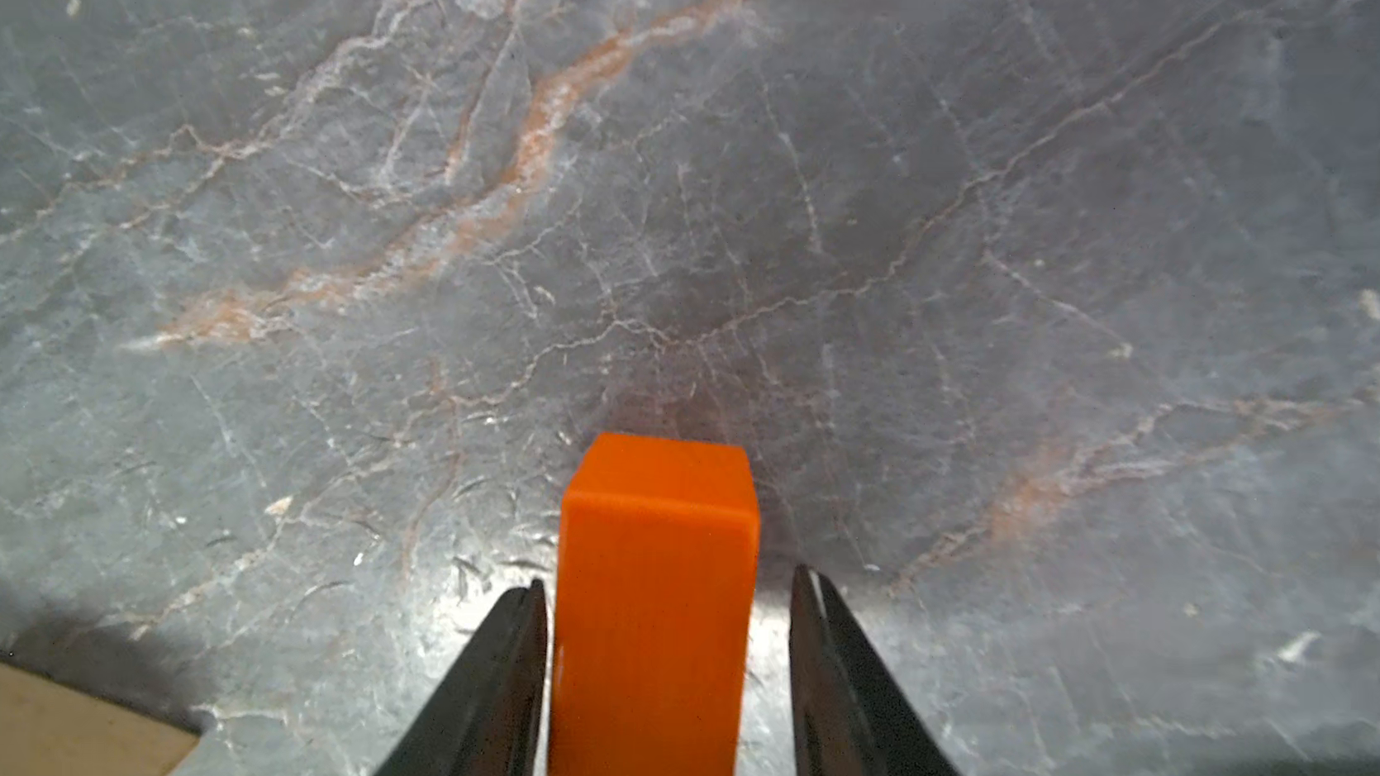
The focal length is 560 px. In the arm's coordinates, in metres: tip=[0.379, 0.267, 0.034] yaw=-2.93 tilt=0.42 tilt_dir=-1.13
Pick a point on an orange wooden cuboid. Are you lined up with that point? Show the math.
Orange wooden cuboid: pixel (654, 523)
Spot straight below the gripper: (680, 639)
Gap right in the image ≈ -0.004 m
Gap up in the image ≈ 0.023 m
Image right, in the arm's axes = (cos(yaw), sin(yaw)) = (cos(-2.93), sin(-2.93)) = (-0.978, -0.210)
Image up, in the arm's axes = (-sin(yaw), cos(yaw)) = (0.210, -0.978)
Move = gap right × image right + gap up × image up = -0.004 × (-0.978, -0.210) + 0.023 × (0.210, -0.978) = (0.009, -0.022) m
New position = tip + move = (0.379, 0.267) + (0.009, -0.022) = (0.388, 0.245) m
Length of the move = √(0.009² + (-0.022)²) = 0.024 m
Lined up (within 0.02 m)? 0.024 ≥ 0.02, so no
